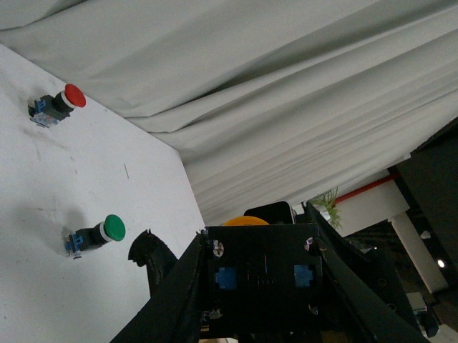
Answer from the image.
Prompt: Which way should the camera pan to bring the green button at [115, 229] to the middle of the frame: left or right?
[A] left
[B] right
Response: A

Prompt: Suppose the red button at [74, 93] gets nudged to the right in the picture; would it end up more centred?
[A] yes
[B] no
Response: A

